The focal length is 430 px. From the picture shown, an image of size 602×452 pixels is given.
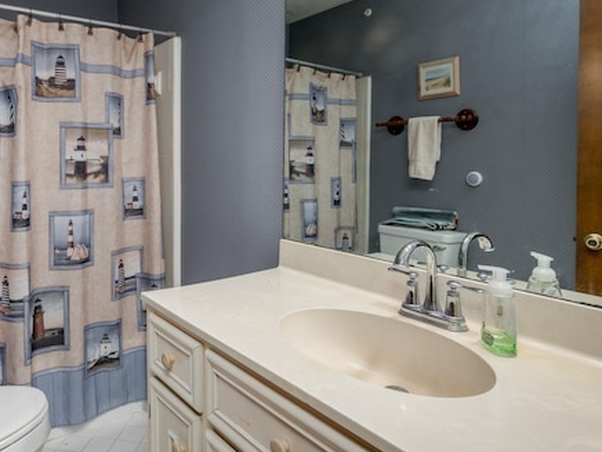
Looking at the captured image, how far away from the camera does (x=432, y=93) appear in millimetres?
1152

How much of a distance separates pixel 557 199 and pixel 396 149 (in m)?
0.42

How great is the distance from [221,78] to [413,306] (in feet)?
3.95

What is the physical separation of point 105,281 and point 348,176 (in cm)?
130

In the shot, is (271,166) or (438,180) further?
(271,166)

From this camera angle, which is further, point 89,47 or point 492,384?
point 89,47

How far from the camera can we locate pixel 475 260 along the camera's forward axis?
3.62 ft

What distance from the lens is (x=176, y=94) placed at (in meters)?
1.99

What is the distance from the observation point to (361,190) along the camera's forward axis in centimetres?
135

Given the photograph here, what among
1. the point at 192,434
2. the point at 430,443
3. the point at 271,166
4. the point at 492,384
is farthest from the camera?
the point at 271,166

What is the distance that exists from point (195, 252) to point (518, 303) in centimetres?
138

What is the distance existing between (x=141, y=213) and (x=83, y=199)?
0.29m

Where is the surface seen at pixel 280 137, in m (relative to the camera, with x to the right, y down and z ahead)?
(-0.08, -0.32, 1.55)

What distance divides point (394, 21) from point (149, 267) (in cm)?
156

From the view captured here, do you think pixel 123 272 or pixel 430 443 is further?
pixel 123 272

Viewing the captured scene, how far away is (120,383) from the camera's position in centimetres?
209

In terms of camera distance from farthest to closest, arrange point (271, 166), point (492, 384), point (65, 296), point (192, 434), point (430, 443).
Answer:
point (65, 296) → point (271, 166) → point (192, 434) → point (492, 384) → point (430, 443)

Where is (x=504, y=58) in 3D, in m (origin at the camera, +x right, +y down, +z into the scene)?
(0.45, -0.38, 1.02)

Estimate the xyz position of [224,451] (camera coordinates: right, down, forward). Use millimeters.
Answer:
(-165, 475, 920)

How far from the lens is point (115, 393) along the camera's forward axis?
2075mm

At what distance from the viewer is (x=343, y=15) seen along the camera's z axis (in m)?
1.34

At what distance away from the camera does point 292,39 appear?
1.47 metres

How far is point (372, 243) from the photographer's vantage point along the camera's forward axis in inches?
51.7
